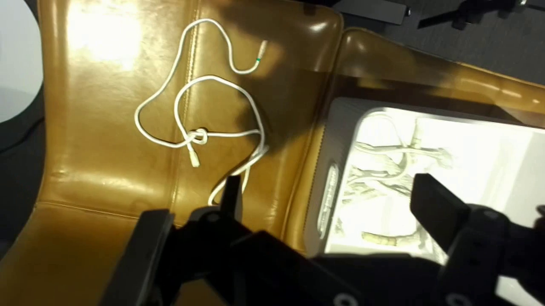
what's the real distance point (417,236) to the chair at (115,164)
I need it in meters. 0.543 m
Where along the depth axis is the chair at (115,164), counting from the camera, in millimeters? 528 mm
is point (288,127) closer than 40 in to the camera yes
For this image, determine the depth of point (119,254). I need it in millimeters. 490 mm
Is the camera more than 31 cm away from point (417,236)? yes
